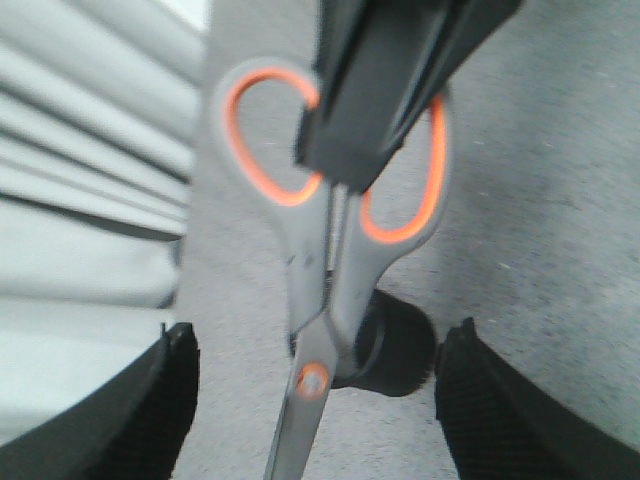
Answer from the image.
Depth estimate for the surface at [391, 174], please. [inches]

20.0

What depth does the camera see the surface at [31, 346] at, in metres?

0.485

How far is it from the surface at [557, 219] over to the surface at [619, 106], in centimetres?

10.2

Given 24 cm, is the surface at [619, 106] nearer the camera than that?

no

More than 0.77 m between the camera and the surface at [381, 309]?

no

